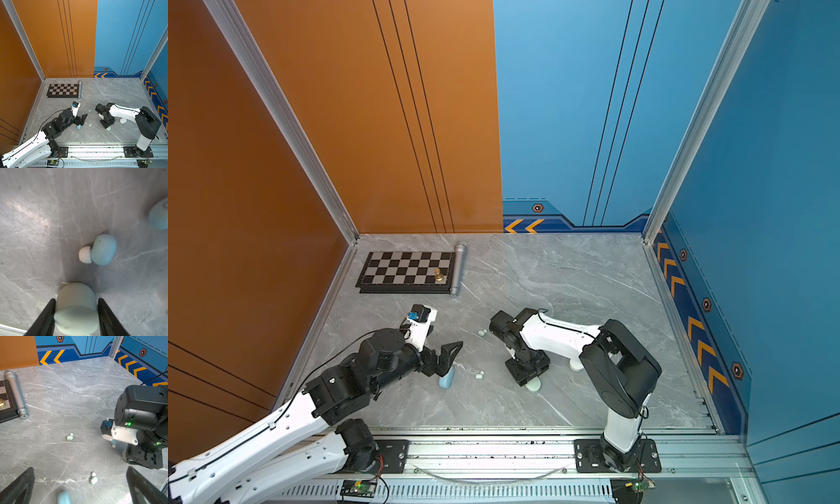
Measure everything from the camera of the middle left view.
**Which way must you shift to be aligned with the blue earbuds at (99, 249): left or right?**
right

